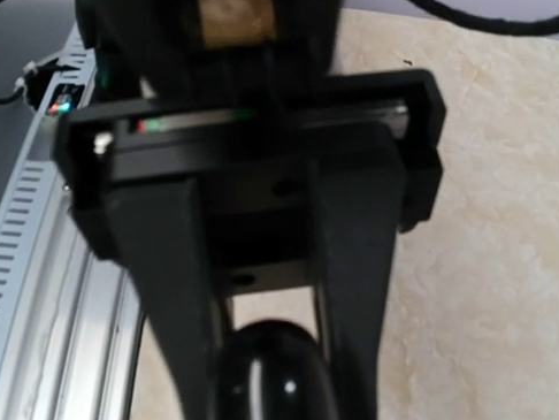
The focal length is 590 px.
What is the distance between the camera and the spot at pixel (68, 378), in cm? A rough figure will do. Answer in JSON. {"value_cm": 38}
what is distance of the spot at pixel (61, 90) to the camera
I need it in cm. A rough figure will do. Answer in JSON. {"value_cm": 54}
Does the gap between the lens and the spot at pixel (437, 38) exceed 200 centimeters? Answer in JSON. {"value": false}
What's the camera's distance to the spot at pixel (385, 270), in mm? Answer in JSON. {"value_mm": 123}
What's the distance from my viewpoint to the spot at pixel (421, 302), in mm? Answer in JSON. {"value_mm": 438}
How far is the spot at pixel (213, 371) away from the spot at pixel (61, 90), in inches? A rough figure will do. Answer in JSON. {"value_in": 19}
